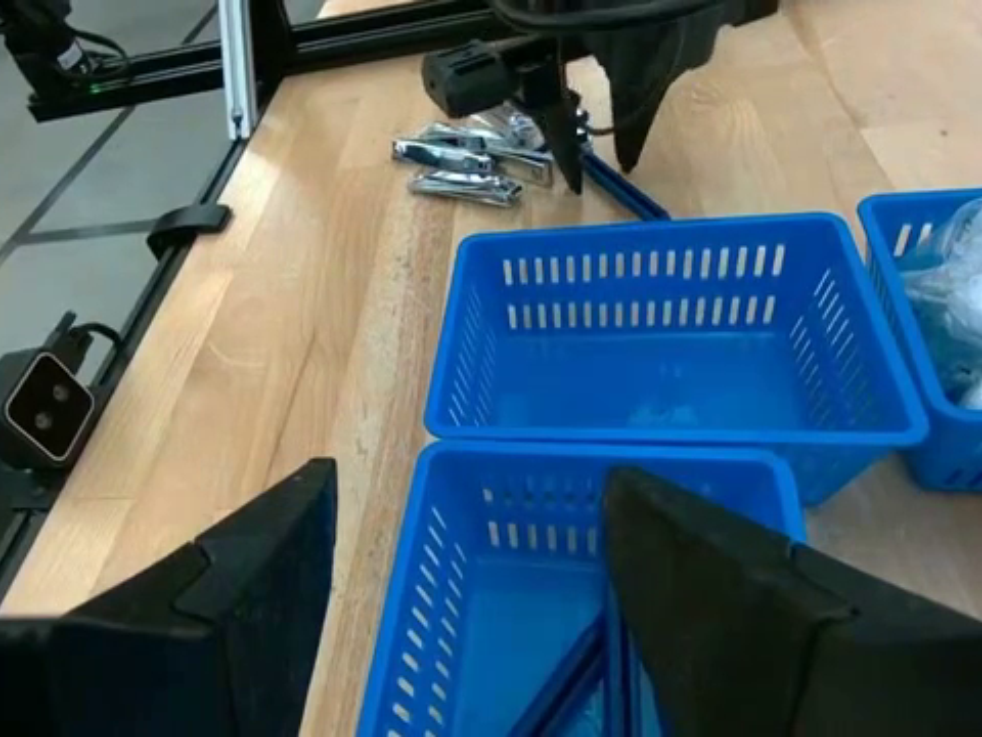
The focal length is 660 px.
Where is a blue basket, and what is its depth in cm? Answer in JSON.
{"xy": [686, 330], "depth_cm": 30.1}
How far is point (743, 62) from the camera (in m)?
0.455
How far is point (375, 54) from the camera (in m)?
0.591
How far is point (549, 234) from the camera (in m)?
0.291
